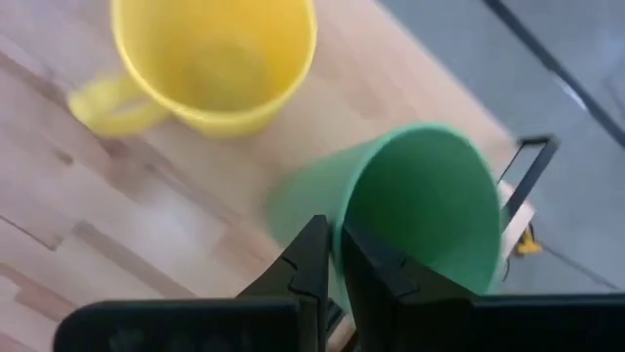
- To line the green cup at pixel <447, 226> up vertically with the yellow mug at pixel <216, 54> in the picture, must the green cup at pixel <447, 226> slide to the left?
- yes
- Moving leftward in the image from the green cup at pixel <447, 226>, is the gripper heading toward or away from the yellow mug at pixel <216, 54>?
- toward
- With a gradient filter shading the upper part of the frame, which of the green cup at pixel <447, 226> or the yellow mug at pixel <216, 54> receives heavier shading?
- the yellow mug
